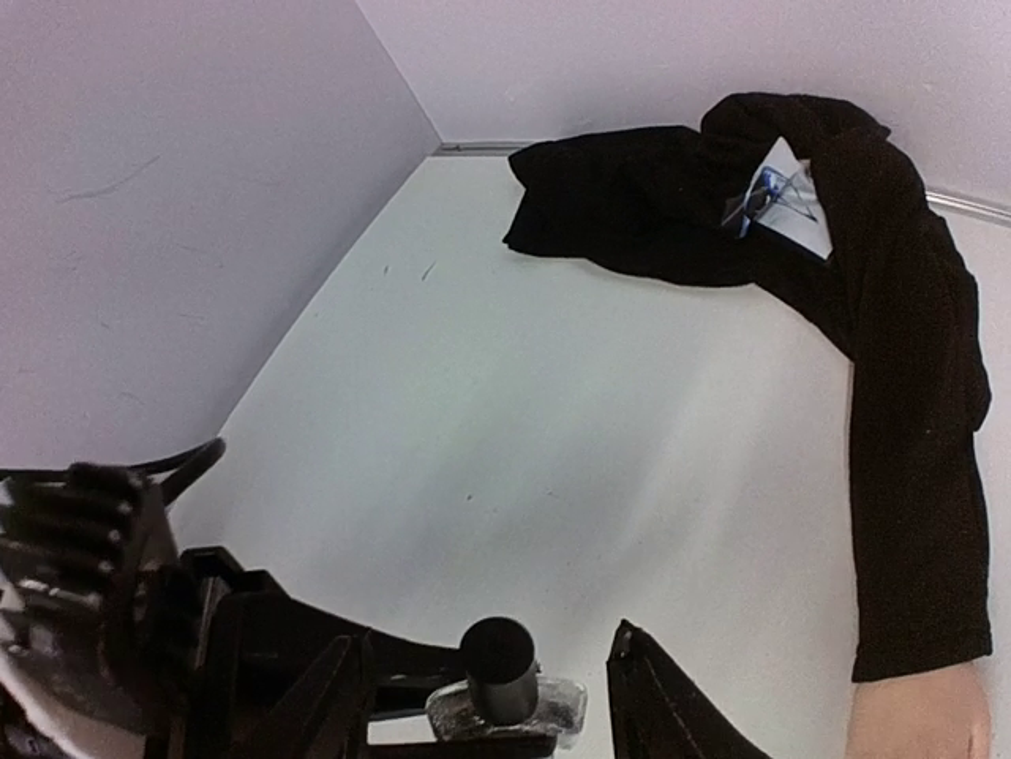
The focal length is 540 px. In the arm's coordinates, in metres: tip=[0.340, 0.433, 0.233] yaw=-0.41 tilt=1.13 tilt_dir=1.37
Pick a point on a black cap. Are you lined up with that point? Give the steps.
Black cap: at (496, 647)
Where the gripper would land, going straight down: (510, 654)
Error right in the image ≈ -0.003 m
Error up in the image ≈ 0.002 m
Image right, in the arm's axes = (cos(yaw), sin(yaw)) = (cos(-0.41), sin(-0.41)) = (0.917, -0.399)
Image up, in the arm's axes = (-sin(yaw), cos(yaw)) = (0.399, 0.917)
Move = error right × image right + error up × image up = -0.003 × (0.917, -0.399) + 0.002 × (0.399, 0.917) = (-0.002, 0.003) m
Goal = tip + move = (0.340, 0.433) + (-0.002, 0.003) = (0.338, 0.436) m
Length of the move = √((-0.002)² + 0.003²) = 0.004 m
Lined up (within 0.02 m)? 0.004 < 0.02, so yes
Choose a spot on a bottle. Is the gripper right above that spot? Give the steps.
Bottle: at (503, 699)
Where the gripper would land, going straight down: (510, 654)
Error right in the image ≈ -0.006 m
Error up in the image ≈ -0.008 m
Image right, in the arm's axes = (cos(yaw), sin(yaw)) = (cos(-0.41), sin(-0.41)) = (0.917, -0.399)
Image up, in the arm's axes = (-sin(yaw), cos(yaw)) = (0.399, 0.917)
Move = error right × image right + error up × image up = -0.006 × (0.917, -0.399) + (-0.008) × (0.399, 0.917) = (-0.009, -0.005) m
Goal = tip + move = (0.340, 0.433) + (-0.009, -0.005) = (0.331, 0.428) m
Length of the move = √((-0.009)² + (-0.005)²) = 0.010 m
Lined up (within 0.02 m)? 0.010 < 0.02, so yes
